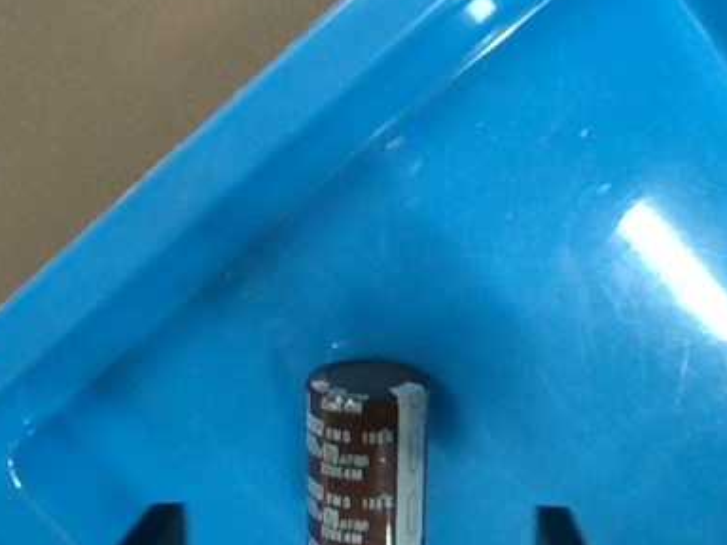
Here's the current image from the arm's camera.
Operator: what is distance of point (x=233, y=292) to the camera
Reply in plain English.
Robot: Point (x=233, y=292) is at a depth of 7.4 inches.
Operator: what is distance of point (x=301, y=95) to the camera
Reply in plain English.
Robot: Point (x=301, y=95) is at a depth of 5.8 inches.
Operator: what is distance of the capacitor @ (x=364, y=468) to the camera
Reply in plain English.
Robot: The capacitor @ (x=364, y=468) is at a depth of 6.3 inches.
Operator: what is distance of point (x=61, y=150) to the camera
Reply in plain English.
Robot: Point (x=61, y=150) is at a depth of 7.4 inches.
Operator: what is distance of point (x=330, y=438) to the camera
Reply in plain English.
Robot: Point (x=330, y=438) is at a depth of 6.4 inches.
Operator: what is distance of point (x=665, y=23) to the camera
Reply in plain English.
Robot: Point (x=665, y=23) is at a depth of 6.4 inches.
